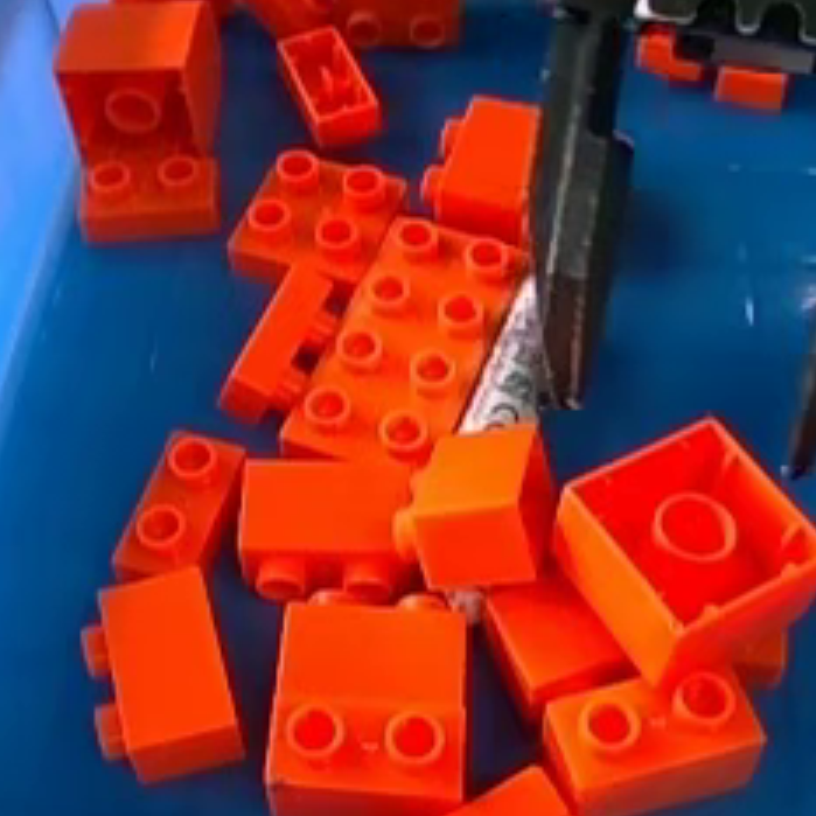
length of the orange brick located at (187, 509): 1.0 in
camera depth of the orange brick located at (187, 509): 9.5 in
